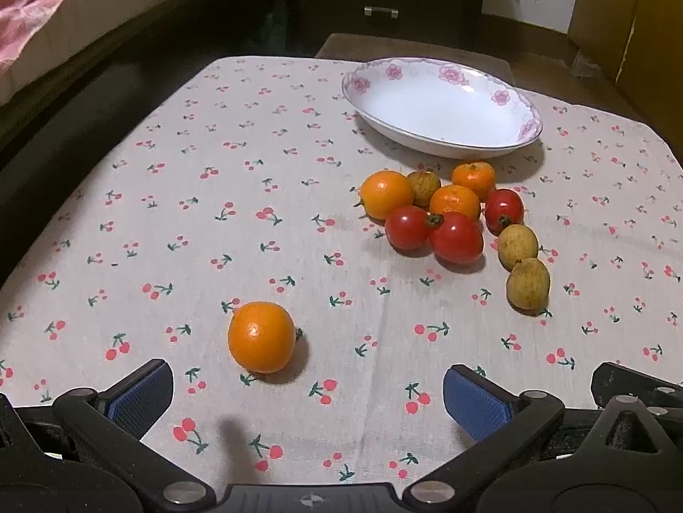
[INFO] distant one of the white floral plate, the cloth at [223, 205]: The white floral plate.
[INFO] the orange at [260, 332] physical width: 3.2 centimeters.
